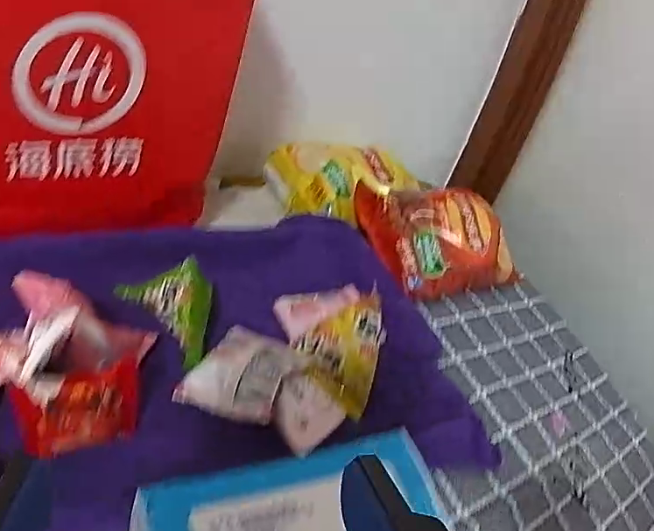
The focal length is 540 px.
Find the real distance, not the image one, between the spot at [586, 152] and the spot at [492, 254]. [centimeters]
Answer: 26.5
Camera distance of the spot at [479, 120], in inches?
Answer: 29.6
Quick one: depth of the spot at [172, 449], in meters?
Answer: 0.294
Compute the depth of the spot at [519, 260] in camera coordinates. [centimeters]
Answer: 77.7
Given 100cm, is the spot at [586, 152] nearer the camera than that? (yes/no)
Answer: Yes.
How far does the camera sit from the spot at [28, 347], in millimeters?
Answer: 250
